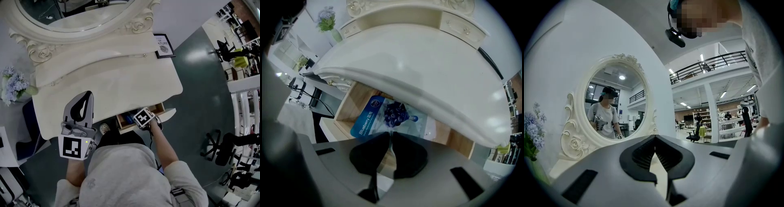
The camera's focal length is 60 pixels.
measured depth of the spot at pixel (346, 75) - 3.2 inches
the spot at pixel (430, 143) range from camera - 2.4 inches
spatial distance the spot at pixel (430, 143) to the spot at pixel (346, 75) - 6.2 inches
